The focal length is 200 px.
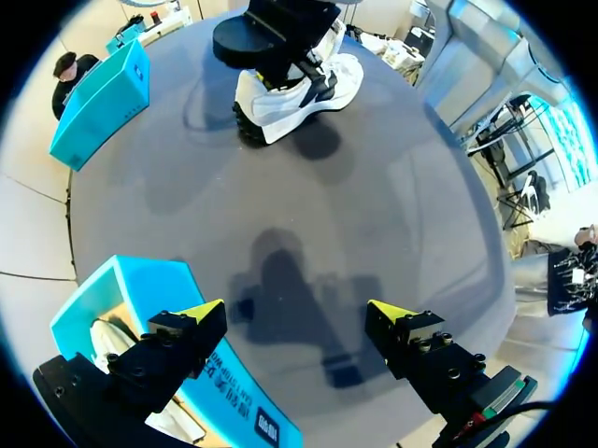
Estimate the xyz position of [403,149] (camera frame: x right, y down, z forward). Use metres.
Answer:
(0.200, -0.149, 0.315)

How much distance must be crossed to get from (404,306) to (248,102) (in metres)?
0.377

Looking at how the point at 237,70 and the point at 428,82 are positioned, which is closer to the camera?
the point at 237,70

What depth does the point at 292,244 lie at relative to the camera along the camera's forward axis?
0.272 m

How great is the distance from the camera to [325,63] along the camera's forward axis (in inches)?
9.14

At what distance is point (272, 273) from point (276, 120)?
225mm

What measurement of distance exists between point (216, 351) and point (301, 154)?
308 mm

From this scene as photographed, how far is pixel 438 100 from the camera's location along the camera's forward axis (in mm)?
506

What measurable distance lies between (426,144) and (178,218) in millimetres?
488

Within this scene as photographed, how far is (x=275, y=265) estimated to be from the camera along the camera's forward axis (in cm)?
26.5

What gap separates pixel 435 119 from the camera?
34.4 centimetres

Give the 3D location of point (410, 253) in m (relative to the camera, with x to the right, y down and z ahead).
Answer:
(0.182, 0.040, 0.279)

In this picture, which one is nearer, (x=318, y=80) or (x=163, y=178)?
(x=318, y=80)

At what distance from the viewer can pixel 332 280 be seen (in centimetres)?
26.5

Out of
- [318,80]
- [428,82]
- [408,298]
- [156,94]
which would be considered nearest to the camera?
[318,80]

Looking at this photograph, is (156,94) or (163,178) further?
(156,94)

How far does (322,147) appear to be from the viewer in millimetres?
303

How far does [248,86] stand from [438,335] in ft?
0.971

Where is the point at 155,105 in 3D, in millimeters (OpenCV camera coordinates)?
(-341, -298, 312)

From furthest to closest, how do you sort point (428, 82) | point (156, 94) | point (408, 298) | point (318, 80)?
point (428, 82) → point (156, 94) → point (408, 298) → point (318, 80)

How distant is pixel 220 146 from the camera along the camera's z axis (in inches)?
11.59

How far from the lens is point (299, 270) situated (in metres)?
0.265

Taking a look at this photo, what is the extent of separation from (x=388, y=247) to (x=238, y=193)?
0.785ft
